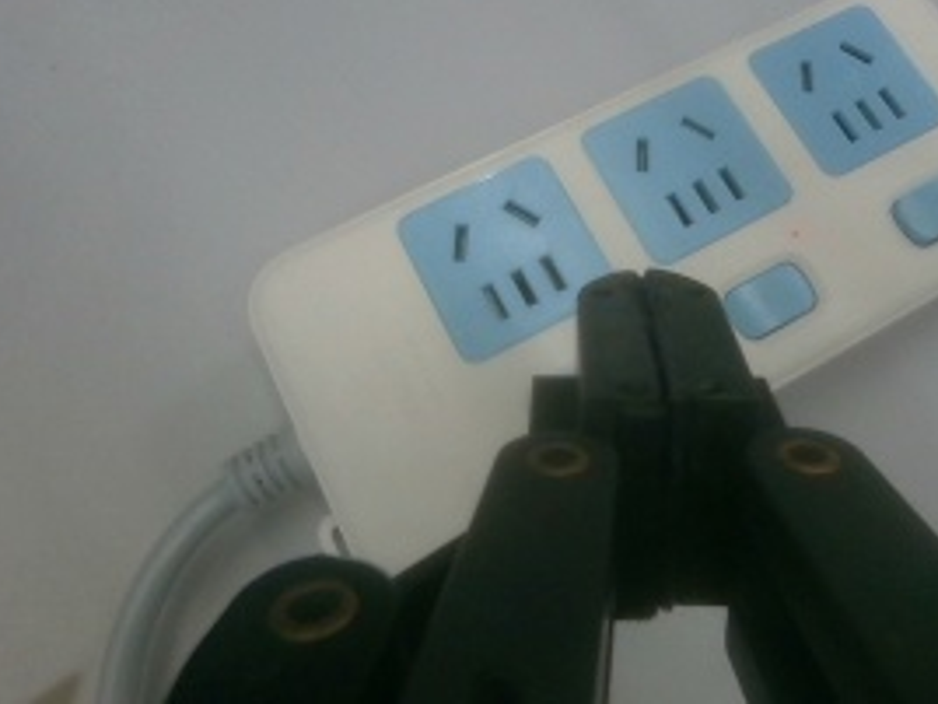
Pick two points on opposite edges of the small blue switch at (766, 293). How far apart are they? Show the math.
Actual span ≈ 1.1 cm
Edge pixels: (756, 274), (783, 323)
Span in the image = √((783 − 756)² + (323 − 274)²) = 56 px
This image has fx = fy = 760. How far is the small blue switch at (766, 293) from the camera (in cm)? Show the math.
Distance from the camera = focal length × actual span ÷ span in the image = 760 × 1.1 ÷ 56 = 14.9 cm
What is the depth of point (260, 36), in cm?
20.0
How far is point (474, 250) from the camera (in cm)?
15.2
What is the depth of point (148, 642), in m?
0.147
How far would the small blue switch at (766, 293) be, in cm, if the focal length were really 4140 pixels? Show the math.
Distance from the camera = focal length × actual span ÷ span in the image = 4140 × 1.1 ÷ 56 = 81.3 cm
